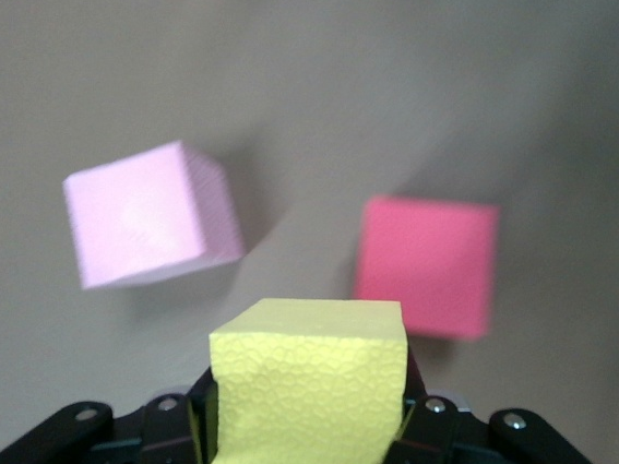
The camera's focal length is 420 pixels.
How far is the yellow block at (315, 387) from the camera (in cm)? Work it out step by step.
True span ≈ 5.5 cm
Endpoints: (217, 387), (405, 387)
Apparent span = 405 − 217 = 188 px
Depth = focal length × true span ÷ apparent span = 420 × 5.5 ÷ 188 = 12.3 cm
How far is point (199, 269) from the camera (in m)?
0.261
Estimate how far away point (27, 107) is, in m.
0.290
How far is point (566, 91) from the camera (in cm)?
26.1
